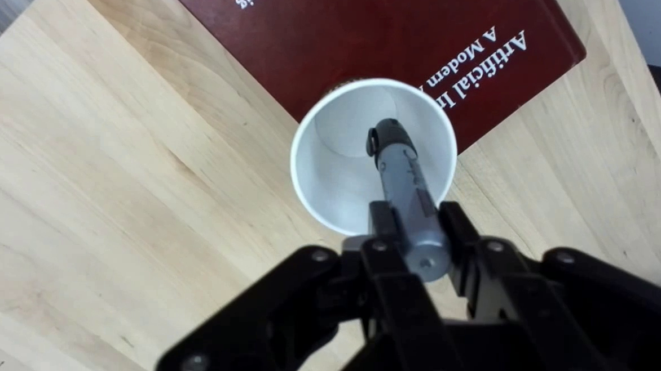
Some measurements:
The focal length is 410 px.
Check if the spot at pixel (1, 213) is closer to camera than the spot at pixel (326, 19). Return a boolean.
False
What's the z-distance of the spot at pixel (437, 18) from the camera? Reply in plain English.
It's about 290mm away.
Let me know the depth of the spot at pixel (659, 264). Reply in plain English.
Estimated at 428mm.
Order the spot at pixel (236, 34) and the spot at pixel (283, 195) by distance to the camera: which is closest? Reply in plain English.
The closer one is the spot at pixel (236, 34).
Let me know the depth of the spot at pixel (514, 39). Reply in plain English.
I'd say 296mm.
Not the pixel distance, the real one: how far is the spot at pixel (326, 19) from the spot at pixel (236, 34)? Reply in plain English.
Somewhere around 63mm.
